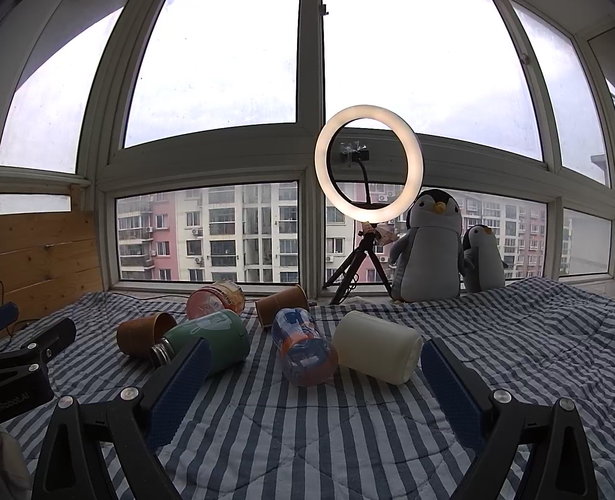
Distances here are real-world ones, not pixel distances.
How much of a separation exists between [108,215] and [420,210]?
0.95 m

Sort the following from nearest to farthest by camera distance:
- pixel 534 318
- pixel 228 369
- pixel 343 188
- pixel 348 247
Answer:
pixel 228 369 → pixel 534 318 → pixel 343 188 → pixel 348 247

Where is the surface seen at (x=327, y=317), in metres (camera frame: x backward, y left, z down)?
(-0.506, -0.040, 0.132)

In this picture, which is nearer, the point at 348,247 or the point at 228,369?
the point at 228,369

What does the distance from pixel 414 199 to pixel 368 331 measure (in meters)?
0.30

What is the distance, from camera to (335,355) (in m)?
0.28

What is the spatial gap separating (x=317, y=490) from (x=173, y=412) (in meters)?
0.14

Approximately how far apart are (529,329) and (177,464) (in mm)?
566

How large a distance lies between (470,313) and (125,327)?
631 millimetres

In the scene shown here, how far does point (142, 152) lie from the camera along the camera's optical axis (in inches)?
25.55

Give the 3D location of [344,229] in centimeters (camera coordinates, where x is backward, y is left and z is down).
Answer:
(-70.5, -10.0, -5.4)

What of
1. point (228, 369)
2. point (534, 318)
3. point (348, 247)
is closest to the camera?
point (228, 369)

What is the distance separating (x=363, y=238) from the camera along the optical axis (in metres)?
0.59

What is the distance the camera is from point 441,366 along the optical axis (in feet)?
0.28

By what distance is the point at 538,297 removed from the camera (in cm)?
43.5

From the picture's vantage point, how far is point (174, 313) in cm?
50.6

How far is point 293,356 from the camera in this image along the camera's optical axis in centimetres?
27.3

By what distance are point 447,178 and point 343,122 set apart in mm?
345

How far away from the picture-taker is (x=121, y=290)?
71.2cm

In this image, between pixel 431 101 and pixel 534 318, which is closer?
pixel 534 318

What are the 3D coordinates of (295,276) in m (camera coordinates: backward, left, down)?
(-0.750, 0.035, 0.074)

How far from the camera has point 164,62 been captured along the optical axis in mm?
638

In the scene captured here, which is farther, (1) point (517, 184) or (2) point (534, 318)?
(1) point (517, 184)
